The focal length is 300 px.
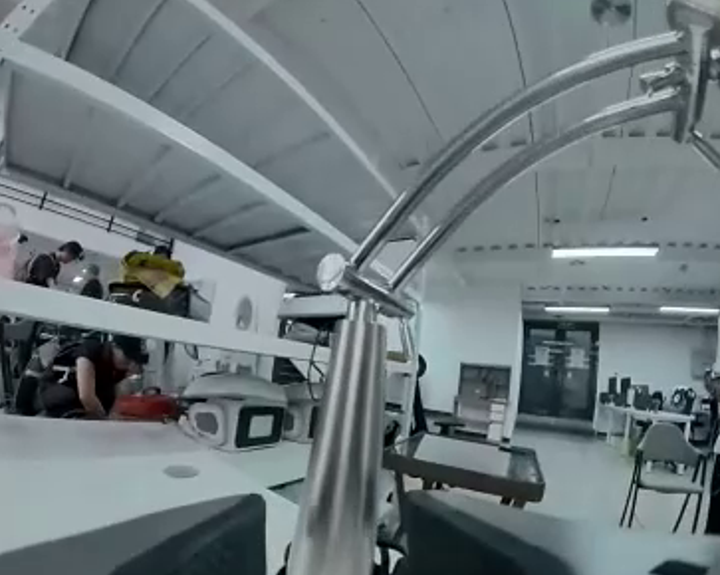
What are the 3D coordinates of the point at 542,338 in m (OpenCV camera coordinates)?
(3.356, 0.822, 5.010)

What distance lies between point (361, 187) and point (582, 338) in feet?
17.76

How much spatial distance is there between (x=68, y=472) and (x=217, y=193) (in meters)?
0.78

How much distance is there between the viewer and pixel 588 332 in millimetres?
4767

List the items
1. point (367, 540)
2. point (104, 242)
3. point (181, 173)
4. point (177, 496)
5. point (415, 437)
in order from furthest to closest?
point (104, 242) → point (415, 437) → point (181, 173) → point (177, 496) → point (367, 540)

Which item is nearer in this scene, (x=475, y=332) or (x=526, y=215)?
(x=526, y=215)

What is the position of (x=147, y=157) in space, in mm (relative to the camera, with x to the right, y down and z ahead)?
(-520, -350, 637)

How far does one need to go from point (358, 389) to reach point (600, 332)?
6404 mm

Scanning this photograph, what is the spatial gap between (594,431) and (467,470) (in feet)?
18.14

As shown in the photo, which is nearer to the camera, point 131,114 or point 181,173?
point 131,114

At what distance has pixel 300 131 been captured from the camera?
3.567 feet

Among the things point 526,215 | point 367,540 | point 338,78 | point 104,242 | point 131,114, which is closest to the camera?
point 367,540

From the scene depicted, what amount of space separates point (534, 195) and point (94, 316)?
344.4 centimetres

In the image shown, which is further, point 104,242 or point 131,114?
point 104,242

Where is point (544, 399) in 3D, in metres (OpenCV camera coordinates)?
(3.380, 1.897, 4.711)

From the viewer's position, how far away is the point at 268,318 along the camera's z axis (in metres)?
4.12

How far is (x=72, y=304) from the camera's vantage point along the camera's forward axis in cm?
37.3

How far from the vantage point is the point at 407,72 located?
1819 mm

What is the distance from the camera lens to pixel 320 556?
0.07 m

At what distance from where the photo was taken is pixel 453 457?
3.549ft

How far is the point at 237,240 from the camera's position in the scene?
117.8 centimetres

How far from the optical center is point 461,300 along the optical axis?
476.9 cm

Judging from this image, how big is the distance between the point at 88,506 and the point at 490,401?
5.04 m
